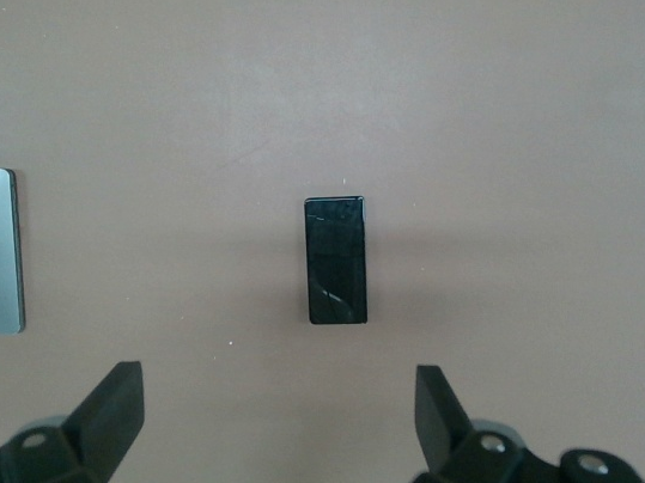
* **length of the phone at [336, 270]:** 155 mm
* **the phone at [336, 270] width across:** 70 mm
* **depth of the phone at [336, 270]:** 564 mm
